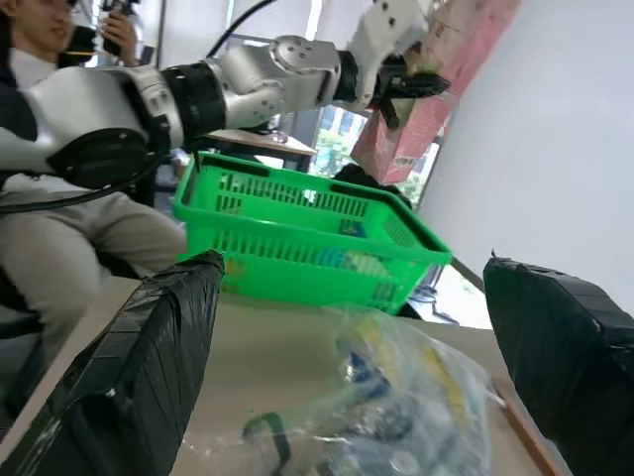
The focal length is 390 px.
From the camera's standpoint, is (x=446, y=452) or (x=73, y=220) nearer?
(x=446, y=452)

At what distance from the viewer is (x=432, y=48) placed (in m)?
0.353

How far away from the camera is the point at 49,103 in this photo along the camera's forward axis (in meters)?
0.242

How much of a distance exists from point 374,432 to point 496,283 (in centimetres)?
23.5

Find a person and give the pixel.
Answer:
[40, 198]

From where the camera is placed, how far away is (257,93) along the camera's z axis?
301 millimetres

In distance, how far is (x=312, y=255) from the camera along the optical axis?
53.4cm

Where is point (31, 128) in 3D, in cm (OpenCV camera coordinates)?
(-17.2, -6.7, 23.7)

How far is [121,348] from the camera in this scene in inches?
2.38

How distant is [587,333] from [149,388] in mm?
72

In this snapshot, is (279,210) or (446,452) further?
(279,210)

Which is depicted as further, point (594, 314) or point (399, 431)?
point (399, 431)

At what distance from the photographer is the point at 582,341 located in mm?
66

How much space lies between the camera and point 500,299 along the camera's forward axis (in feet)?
0.304

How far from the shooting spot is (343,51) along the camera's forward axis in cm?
33.6

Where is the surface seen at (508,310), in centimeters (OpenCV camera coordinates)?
(4.5, 1.7, 8.9)

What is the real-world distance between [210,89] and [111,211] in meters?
0.766

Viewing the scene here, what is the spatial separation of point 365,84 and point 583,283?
29.7cm
